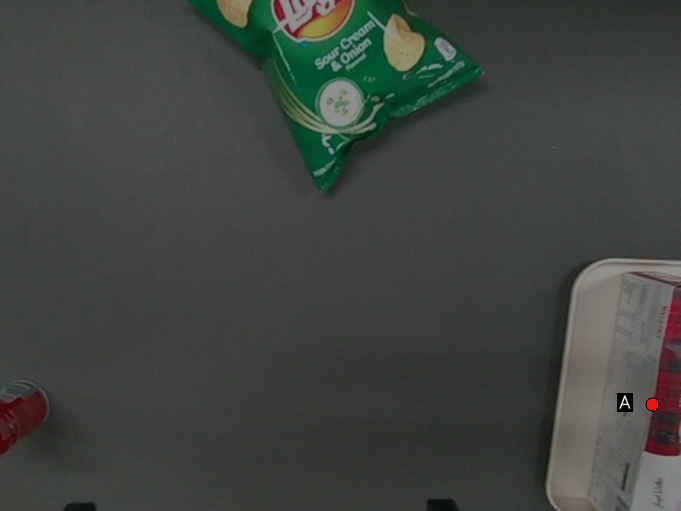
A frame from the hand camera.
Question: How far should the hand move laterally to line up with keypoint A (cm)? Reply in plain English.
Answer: Maybe 31.4 cm to the right.

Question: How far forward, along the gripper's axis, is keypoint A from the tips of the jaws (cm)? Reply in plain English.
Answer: Roughly 30.2 cm.

